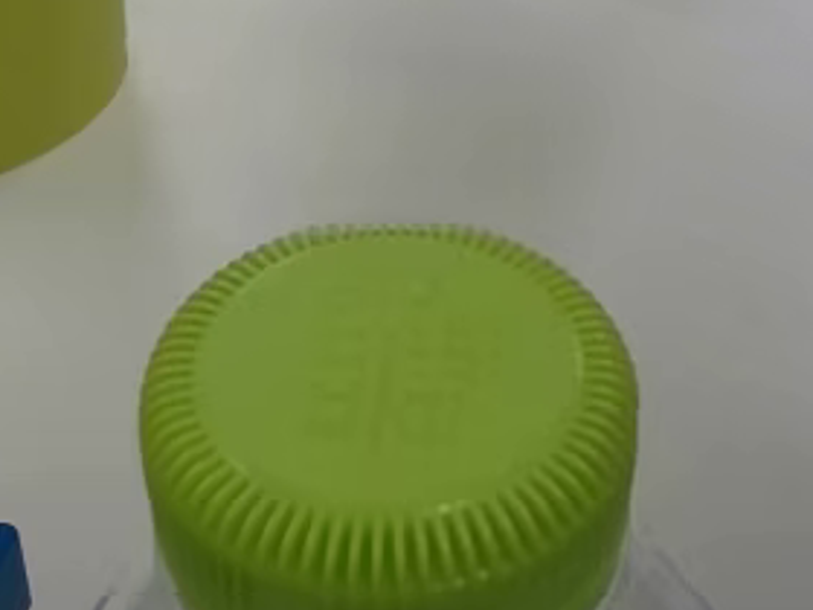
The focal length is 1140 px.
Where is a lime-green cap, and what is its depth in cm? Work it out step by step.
Pixel: (390, 451)
Edge pixels: (143, 469), (634, 469)
Size in the image = 634 - 143 = 491 px
Actual size ≈ 2.9 cm
Distance = focal length * actual size / size in the image = 1140 * 2.9 / 491 = 6.7 cm
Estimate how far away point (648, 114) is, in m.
0.45
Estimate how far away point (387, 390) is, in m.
0.07
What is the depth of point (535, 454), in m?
0.07
